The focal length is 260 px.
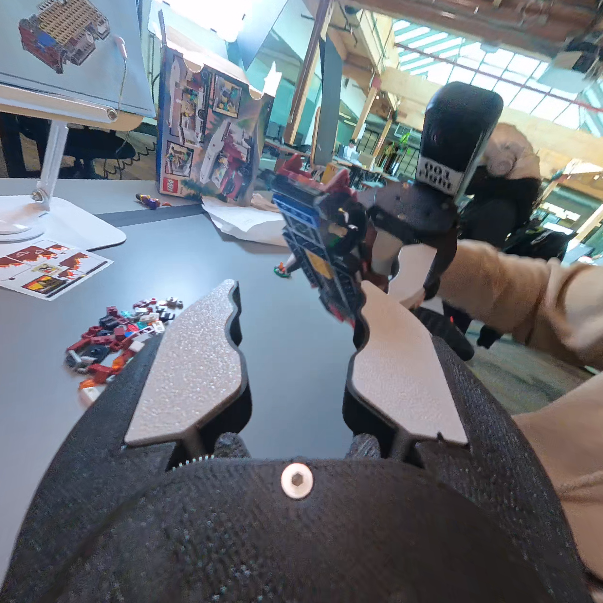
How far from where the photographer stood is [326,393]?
0.286 metres

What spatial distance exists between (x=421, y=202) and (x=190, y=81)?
53.6cm

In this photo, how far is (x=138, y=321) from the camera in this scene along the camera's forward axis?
0.269m

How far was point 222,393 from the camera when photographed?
7.0 centimetres

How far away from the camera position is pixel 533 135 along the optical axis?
4.890 m

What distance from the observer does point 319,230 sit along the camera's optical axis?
13.1 cm

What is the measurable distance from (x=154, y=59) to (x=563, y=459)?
1.052 metres

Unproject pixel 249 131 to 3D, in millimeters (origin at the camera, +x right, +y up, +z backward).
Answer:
(-121, 393, -607)

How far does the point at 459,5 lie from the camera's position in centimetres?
369.7

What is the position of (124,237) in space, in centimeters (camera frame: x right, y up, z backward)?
(-26.6, 9.6, -39.2)

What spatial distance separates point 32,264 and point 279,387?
30.1cm

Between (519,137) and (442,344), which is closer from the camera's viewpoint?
(442,344)

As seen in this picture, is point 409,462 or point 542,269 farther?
point 542,269

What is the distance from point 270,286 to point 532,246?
3.838 ft

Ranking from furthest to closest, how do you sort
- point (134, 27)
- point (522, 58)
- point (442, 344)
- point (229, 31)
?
point (522, 58)
point (229, 31)
point (134, 27)
point (442, 344)

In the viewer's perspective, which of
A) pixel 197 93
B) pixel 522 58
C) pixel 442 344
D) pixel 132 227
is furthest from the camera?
pixel 522 58

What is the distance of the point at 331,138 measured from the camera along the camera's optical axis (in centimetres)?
128.3

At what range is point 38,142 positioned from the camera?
3.760 feet

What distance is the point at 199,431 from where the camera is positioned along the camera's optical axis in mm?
63

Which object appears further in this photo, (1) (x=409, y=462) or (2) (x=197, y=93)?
(2) (x=197, y=93)

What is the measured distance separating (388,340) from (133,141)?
4.008 m

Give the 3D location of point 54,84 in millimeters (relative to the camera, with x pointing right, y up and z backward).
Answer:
(-250, 219, -262)

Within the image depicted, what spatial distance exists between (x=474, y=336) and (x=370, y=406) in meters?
2.708
